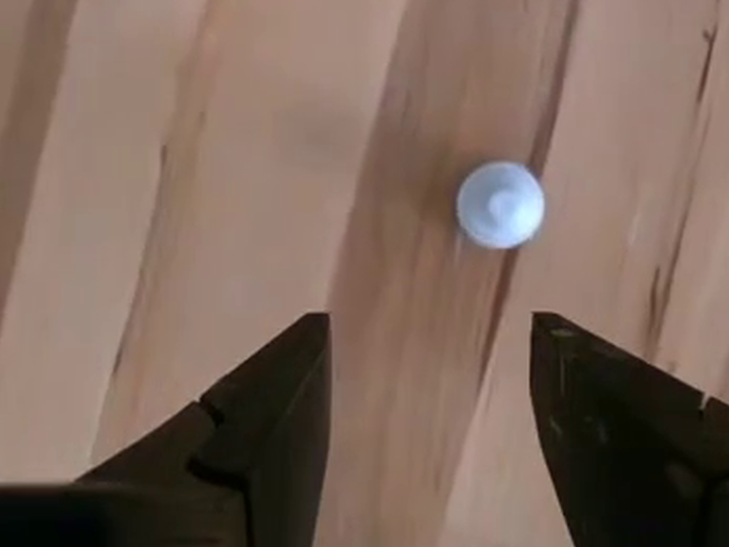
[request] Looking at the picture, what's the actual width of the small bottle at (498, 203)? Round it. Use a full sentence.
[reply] In reality, the small bottle at (498, 203) is 2 cm wide.
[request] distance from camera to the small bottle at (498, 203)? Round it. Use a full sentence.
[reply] Seen from the camera, the small bottle at (498, 203) lies at a depth of 14 cm.
